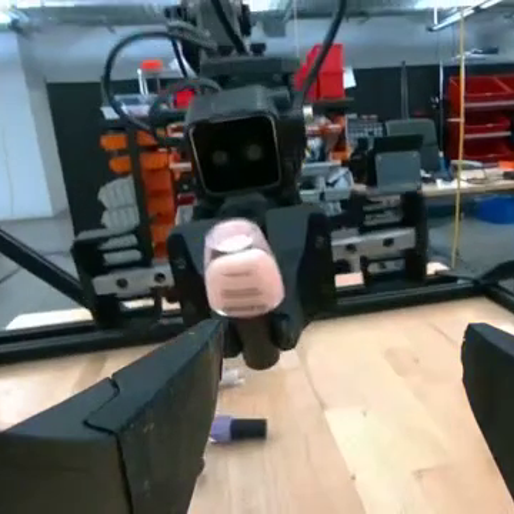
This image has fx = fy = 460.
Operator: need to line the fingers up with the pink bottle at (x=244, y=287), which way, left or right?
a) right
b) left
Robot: b)
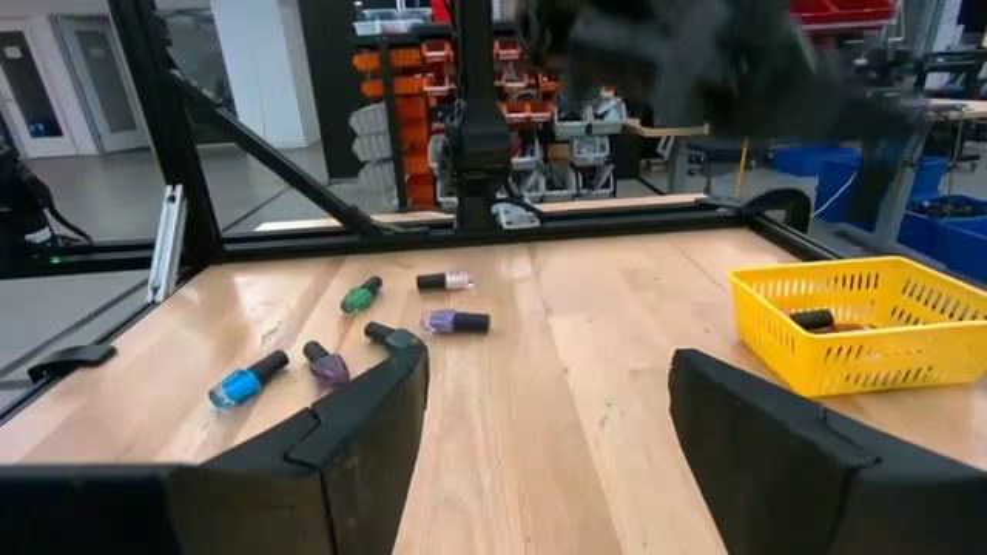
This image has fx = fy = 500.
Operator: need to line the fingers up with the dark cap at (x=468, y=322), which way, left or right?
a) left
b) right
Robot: a)
